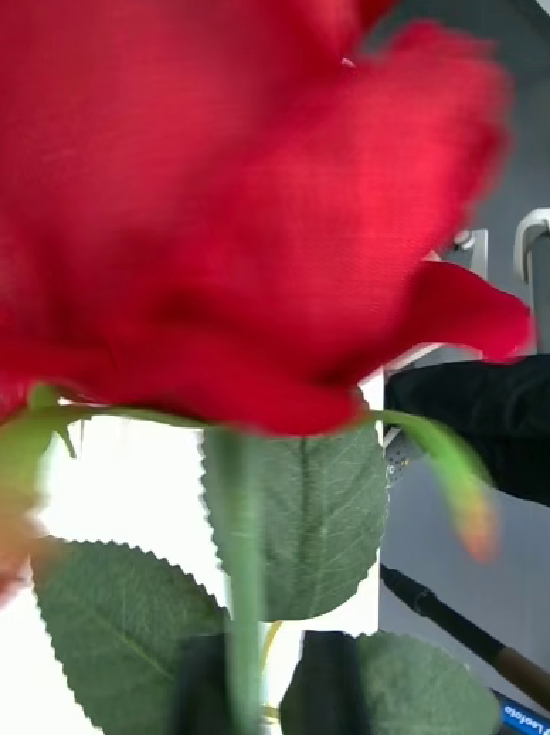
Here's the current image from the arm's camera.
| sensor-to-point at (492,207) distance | 2.01 meters. |
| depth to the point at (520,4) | 2.23 meters. |
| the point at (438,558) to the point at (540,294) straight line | 0.86 meters. |
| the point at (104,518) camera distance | 0.26 meters. |
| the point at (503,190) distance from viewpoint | 2.07 meters. |
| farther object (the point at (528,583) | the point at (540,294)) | The point at (528,583). |
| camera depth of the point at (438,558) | 1.72 meters. |
